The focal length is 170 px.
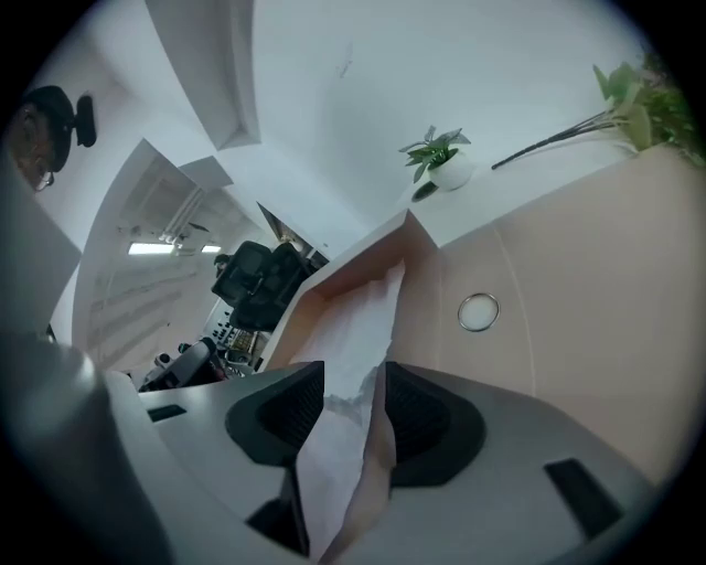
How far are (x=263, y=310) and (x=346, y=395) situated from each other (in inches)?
32.86

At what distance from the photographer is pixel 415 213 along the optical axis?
9.95 inches

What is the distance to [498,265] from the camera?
0.343 ft

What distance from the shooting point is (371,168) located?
42.6 cm

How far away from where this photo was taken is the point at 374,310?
0.168 meters

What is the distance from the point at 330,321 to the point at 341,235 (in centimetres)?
67.3

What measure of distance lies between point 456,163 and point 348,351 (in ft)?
0.869

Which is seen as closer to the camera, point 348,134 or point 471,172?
point 471,172

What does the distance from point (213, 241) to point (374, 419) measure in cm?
522.9

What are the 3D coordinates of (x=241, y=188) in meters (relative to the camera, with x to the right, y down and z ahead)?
(-0.698, -0.574, 0.822)

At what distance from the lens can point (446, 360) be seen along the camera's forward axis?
9.8cm

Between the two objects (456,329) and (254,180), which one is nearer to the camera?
(456,329)

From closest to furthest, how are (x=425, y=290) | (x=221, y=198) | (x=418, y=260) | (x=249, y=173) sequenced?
(x=425, y=290) → (x=418, y=260) → (x=249, y=173) → (x=221, y=198)

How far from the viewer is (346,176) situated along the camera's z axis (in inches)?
20.64

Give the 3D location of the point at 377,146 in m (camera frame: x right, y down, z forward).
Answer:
(0.054, -0.333, 0.341)

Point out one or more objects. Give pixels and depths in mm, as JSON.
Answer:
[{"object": "sheet", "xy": [359, 321], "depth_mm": 175}, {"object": "round snap", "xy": [479, 311], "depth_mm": 99}]

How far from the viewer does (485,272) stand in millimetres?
111

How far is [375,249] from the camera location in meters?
0.172
